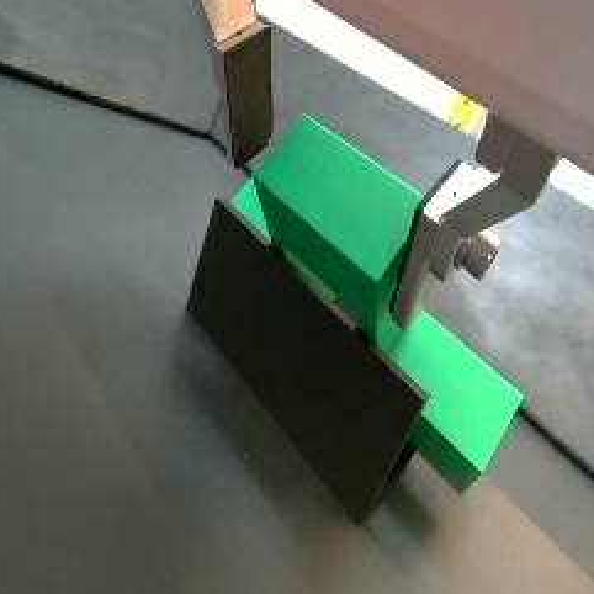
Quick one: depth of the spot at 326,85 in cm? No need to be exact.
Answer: 53
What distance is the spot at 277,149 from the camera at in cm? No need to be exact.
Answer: 15
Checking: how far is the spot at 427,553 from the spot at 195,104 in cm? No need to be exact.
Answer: 47
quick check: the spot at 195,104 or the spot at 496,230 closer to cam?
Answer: spot at 496,230
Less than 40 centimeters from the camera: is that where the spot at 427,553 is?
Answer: Yes.
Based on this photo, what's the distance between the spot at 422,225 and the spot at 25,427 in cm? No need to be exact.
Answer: 13
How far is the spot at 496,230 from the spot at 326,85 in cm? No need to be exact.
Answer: 27
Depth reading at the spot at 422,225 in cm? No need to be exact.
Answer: 11
